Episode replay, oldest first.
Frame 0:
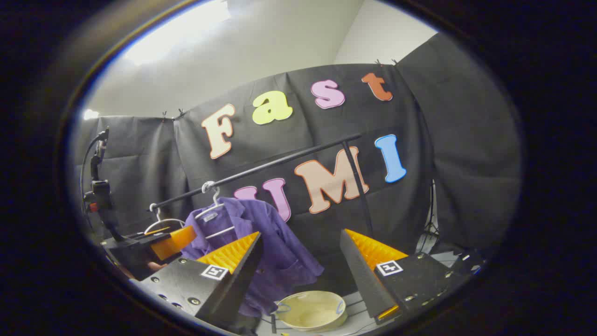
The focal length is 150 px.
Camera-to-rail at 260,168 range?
roughly 17.5 inches
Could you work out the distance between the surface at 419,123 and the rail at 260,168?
roughly 40.4 inches
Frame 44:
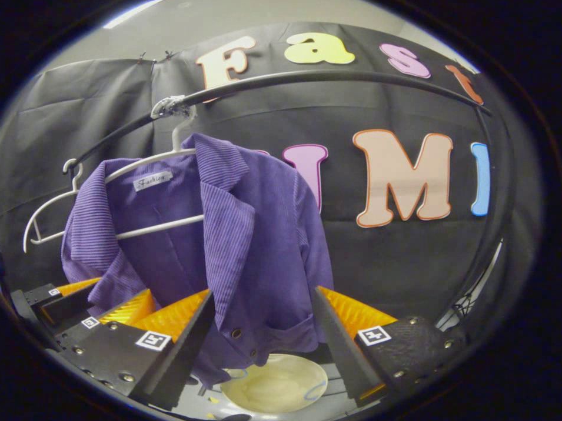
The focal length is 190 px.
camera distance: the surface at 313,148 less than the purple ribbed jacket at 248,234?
no
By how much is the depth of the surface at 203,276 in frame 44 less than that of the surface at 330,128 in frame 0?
20.5 inches
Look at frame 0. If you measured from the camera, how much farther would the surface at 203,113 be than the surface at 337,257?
roughly 4.7 inches
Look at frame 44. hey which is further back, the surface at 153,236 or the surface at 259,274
the surface at 259,274
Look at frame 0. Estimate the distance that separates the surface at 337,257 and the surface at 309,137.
roughly 31.4 inches
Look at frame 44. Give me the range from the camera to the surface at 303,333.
roughly 13.0 inches
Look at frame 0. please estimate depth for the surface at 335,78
roughly 31.0 inches
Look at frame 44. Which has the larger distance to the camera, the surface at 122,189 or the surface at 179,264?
the surface at 179,264
